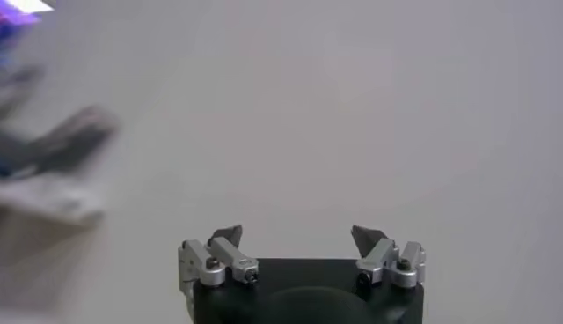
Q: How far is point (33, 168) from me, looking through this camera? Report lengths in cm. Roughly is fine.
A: Depth: 78 cm.
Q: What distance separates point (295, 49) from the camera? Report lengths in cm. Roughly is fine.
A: It's roughly 68 cm from the lens.
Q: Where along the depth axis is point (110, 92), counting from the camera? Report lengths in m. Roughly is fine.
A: The camera is 0.94 m from point (110, 92).
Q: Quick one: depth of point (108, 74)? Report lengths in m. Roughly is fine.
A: Roughly 0.95 m from the viewpoint.
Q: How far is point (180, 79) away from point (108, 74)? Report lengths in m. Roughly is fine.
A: Estimated: 0.30 m.
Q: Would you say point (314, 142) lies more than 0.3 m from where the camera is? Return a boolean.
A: true
